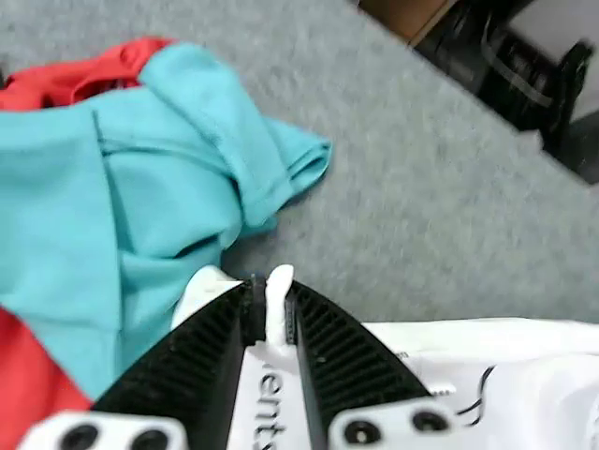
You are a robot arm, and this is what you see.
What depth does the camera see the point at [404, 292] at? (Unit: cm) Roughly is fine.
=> 29 cm.
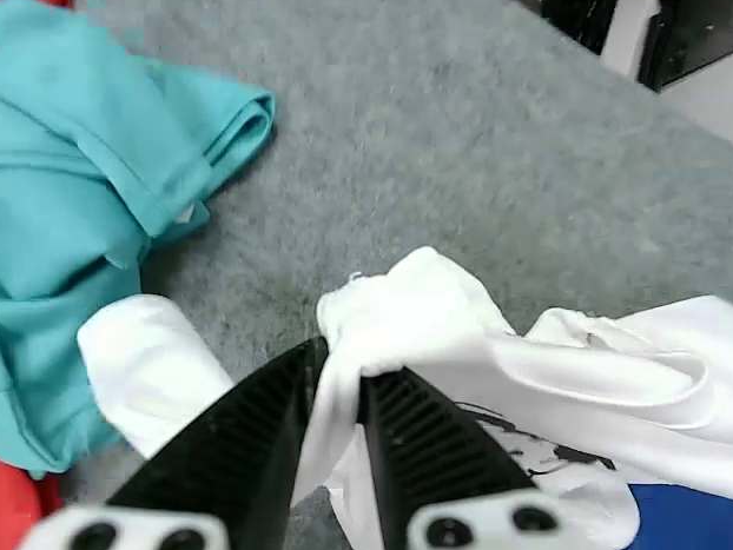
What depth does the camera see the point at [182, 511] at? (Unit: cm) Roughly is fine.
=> 8 cm.
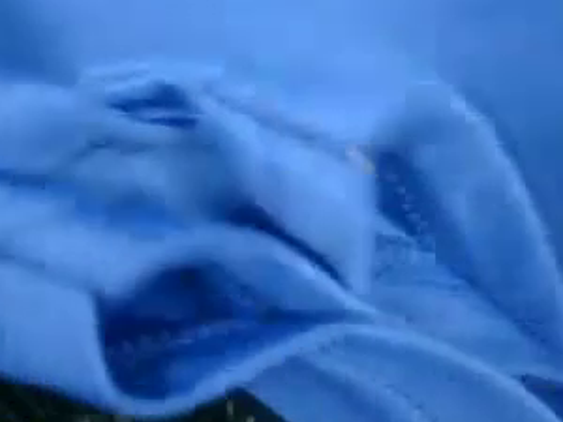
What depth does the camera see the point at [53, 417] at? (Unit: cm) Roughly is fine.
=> 11 cm.
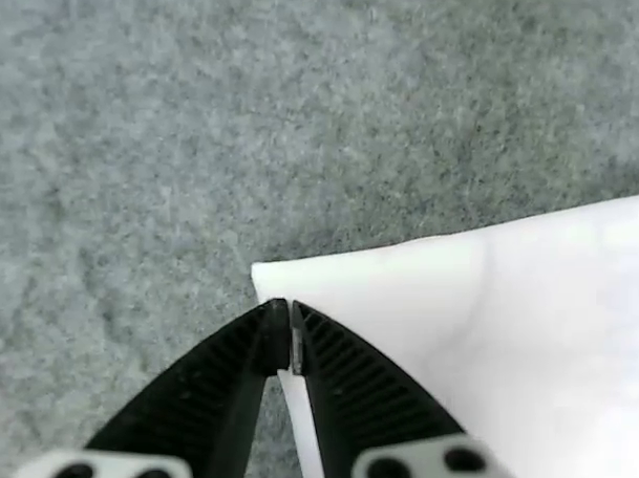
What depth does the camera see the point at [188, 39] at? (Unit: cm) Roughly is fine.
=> 12 cm.
